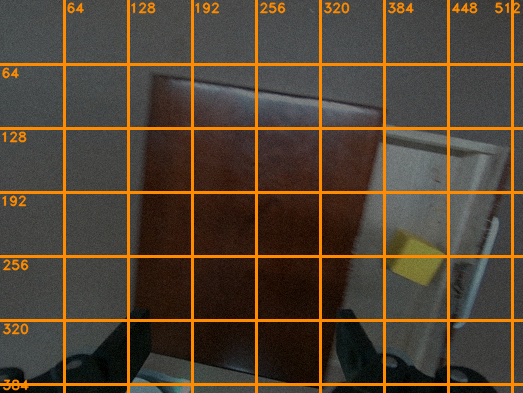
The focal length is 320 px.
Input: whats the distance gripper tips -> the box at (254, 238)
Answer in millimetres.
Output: 202 mm.
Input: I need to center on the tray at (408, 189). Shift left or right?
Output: Right.
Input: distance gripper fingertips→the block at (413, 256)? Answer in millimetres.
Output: 302 mm.
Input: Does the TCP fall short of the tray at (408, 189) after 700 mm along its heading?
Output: No.
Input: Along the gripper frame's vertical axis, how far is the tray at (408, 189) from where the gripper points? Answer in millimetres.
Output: Up by 53 mm.
